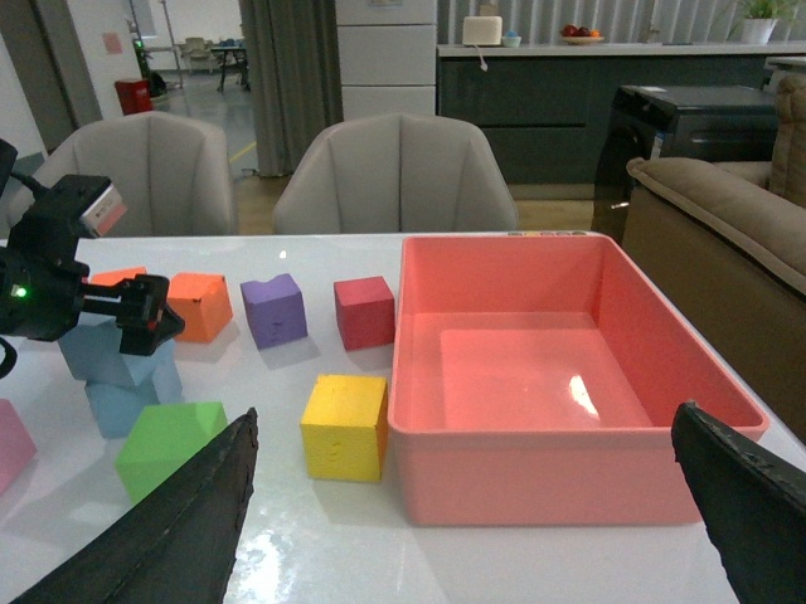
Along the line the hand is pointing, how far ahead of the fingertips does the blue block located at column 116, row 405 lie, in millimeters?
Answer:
About 261 mm, forward only.
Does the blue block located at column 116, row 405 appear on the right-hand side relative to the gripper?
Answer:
no
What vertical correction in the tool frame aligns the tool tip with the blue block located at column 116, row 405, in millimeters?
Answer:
The gripper should go 226 mm down.
